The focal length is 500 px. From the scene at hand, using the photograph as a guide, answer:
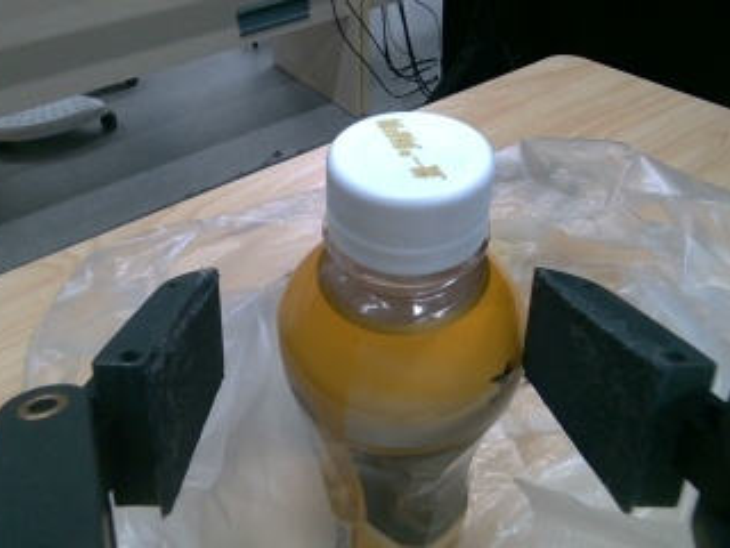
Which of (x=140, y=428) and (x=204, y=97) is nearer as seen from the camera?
(x=140, y=428)

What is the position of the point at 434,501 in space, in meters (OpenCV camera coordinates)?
(0.019, 0.065, 0.142)

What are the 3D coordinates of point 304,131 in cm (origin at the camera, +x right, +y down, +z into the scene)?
(-20.0, -46.4, 160.0)

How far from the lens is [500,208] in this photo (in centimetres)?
22.7

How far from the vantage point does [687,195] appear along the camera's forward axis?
8.80 inches

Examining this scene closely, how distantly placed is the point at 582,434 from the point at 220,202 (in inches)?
12.36

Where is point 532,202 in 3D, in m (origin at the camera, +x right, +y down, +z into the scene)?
(0.073, -0.032, 0.224)

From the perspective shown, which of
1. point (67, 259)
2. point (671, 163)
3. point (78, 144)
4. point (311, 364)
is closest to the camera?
point (311, 364)

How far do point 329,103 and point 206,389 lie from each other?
1752 mm

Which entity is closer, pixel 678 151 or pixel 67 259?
pixel 67 259

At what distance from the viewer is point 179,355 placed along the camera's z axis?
75mm

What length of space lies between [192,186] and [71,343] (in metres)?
1.34

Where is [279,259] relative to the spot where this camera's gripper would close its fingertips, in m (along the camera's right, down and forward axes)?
(-0.036, -0.014, 0.091)

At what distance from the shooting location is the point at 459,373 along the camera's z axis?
0.10 m

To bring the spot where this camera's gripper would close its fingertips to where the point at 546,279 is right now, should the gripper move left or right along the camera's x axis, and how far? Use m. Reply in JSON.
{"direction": "right", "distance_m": 0.034}

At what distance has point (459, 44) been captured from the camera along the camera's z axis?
1.35 m

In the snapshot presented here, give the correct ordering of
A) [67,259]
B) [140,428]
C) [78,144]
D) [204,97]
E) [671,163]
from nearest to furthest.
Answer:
[140,428] → [67,259] → [671,163] → [78,144] → [204,97]

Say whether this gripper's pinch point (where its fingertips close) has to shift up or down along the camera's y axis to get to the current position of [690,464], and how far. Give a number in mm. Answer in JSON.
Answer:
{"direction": "down", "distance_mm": 18}

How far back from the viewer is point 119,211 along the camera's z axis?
131.6cm

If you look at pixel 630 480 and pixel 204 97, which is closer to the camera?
pixel 630 480

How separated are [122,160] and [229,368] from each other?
1.56m

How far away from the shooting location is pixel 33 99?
107.8cm

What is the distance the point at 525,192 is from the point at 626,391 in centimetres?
16.1

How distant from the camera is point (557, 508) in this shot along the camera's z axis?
19.3cm

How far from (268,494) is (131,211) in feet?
4.43

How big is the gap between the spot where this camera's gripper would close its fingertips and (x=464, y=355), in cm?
2.6

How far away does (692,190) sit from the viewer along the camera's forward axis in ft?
0.74
